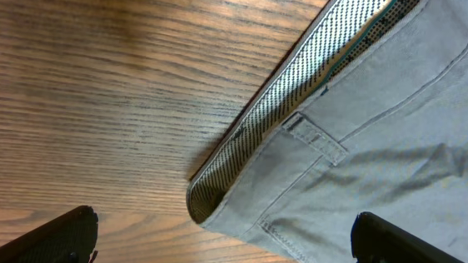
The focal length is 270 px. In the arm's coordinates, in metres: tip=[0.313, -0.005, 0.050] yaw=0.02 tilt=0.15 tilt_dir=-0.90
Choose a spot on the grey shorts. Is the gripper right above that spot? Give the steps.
Grey shorts: at (360, 136)
Going straight down, the gripper lands at: (214, 127)
Error right in the picture ≈ 0.076 m
Error up in the picture ≈ -0.001 m
Picture right, in the arm's axes = (cos(yaw), sin(yaw)) = (cos(0.02), sin(0.02)) = (1.000, 0.020)
Picture up, in the arm's axes = (-sin(yaw), cos(yaw)) = (-0.020, 1.000)
Move = error right * picture right + error up * picture up = 0.076 * (1.000, 0.020) + (-0.001) * (-0.020, 1.000) = (0.076, 0.001) m
Goal = tip + move = (0.313, -0.005) + (0.076, 0.001) = (0.389, -0.004) m
Length of the move = sqrt(0.076^2 + 0.001^2) = 0.076 m
Lined up (within 0.02 m)? 0.076 >= 0.02, so no
